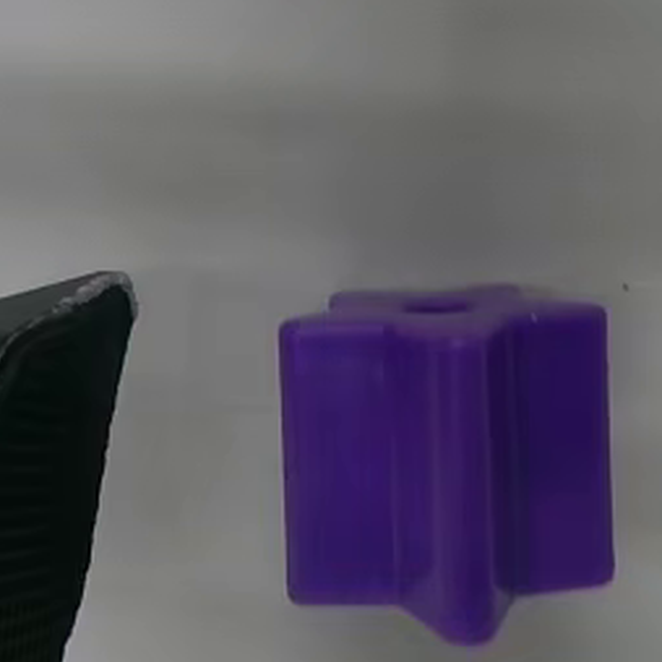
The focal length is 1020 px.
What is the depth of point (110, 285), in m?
0.100
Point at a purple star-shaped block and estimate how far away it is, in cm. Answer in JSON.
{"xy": [449, 439], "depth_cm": 9.1}
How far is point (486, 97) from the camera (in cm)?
11.5
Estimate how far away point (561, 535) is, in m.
0.096
